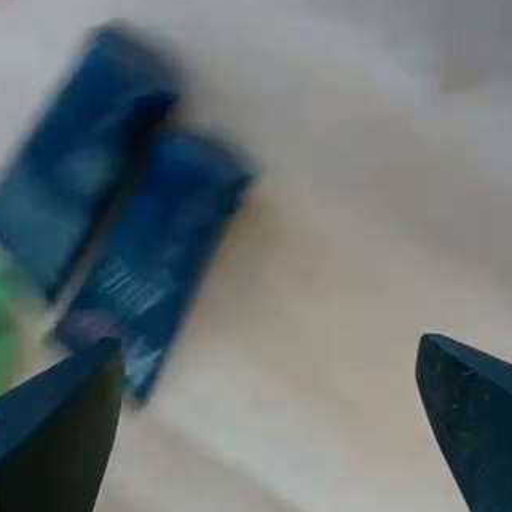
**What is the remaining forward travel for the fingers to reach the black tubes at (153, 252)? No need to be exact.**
5cm

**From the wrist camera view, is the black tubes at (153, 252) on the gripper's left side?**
yes

